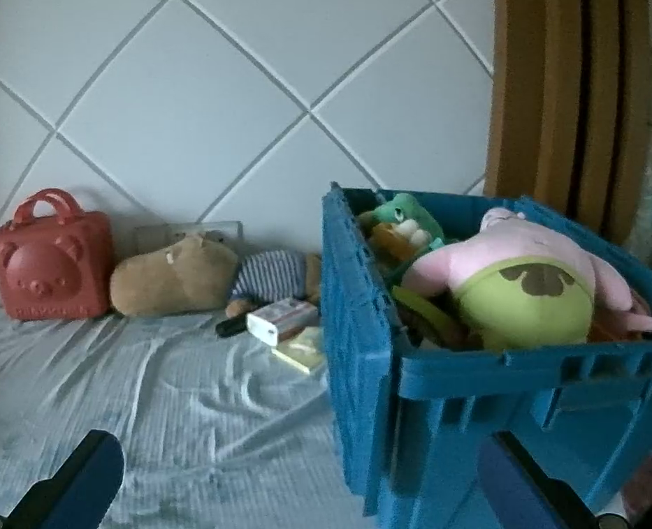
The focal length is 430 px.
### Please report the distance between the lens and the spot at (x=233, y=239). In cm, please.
99.3 cm

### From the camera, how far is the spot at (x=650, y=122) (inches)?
36.2 in

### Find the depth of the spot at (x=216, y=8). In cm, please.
80.6 cm

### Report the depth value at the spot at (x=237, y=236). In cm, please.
99.3 cm

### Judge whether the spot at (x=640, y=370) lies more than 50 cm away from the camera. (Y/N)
N

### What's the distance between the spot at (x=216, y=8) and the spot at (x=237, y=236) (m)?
0.535 m

